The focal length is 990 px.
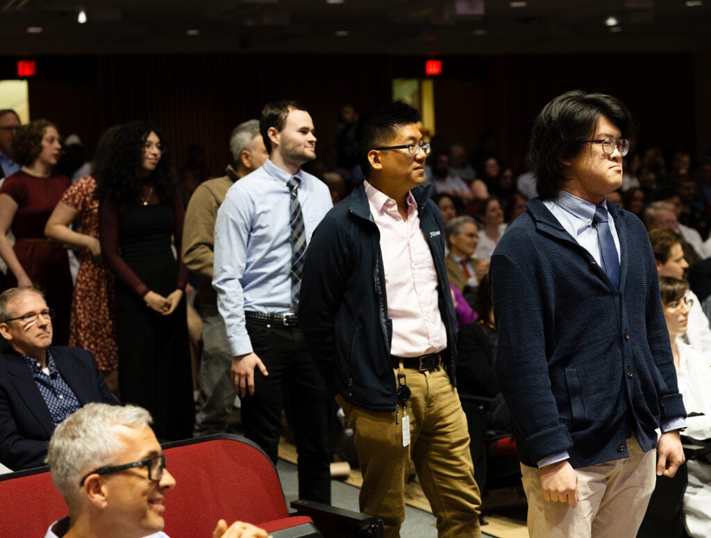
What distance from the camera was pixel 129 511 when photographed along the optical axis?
6.01ft

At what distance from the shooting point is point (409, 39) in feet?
41.9

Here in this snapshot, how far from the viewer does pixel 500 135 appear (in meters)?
14.8

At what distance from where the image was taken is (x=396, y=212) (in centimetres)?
281

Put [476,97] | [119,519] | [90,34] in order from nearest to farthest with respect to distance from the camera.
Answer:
[119,519]
[90,34]
[476,97]

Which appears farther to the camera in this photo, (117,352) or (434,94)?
(434,94)

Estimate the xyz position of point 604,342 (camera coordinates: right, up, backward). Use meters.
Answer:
(0.53, -0.16, -2.10)

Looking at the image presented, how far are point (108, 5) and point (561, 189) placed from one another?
8.74 metres

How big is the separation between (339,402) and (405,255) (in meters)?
0.47

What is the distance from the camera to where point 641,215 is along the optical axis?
275 inches

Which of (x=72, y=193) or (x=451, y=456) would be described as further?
(x=72, y=193)

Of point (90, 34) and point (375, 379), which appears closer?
point (375, 379)

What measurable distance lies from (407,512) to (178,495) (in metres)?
1.76

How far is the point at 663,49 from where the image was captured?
15.2 meters

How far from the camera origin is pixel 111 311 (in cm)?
446

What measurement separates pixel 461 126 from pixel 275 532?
43.6 ft

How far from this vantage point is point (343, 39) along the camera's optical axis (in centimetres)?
1338

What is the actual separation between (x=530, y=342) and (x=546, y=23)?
11.2 m

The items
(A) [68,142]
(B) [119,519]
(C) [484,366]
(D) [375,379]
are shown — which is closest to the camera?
(B) [119,519]

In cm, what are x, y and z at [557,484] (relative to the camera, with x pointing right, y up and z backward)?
(42, -45, -205)

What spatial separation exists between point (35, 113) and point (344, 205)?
35.8 feet

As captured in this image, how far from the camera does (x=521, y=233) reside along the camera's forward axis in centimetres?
214

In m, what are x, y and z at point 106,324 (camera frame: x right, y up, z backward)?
(-1.13, -0.25, -4.47)
